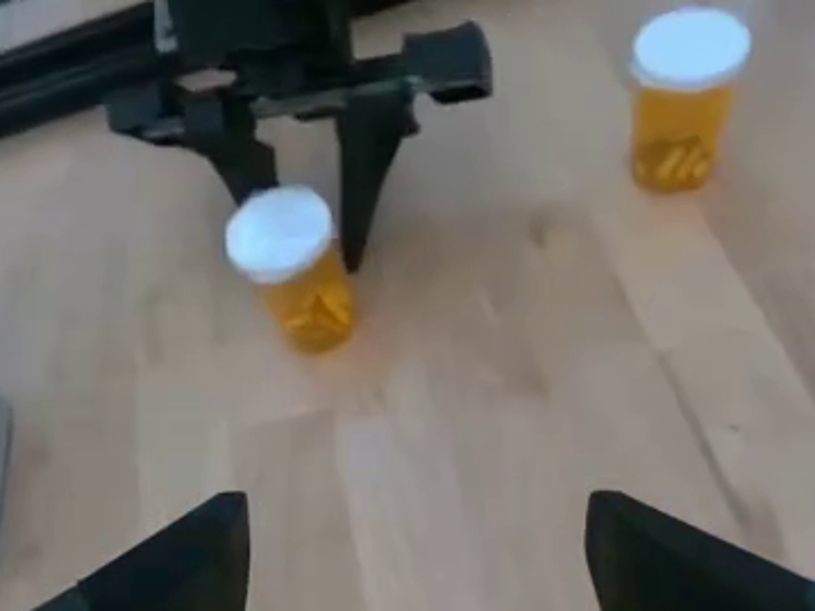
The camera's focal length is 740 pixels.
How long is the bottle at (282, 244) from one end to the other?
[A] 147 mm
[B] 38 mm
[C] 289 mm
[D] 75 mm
[D]
